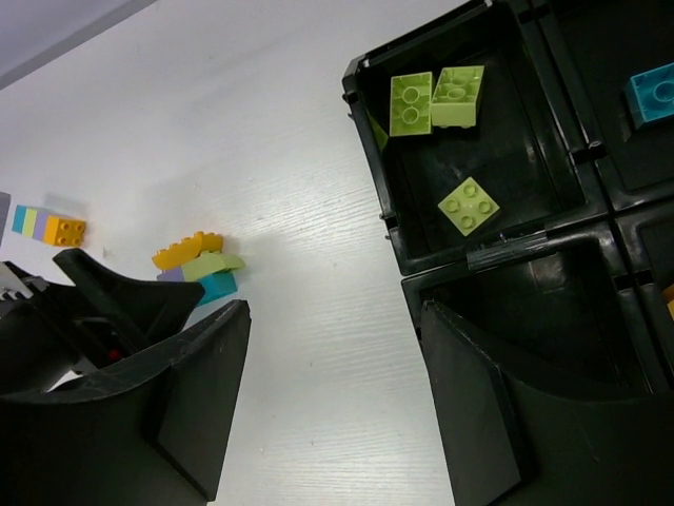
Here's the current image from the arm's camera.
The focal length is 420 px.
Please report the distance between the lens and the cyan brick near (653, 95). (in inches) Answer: 10.2 inches
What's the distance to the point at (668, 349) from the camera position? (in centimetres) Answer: 20.6 centimetres
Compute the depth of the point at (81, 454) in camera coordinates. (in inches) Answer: 2.2 inches
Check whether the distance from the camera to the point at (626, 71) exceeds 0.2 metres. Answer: yep
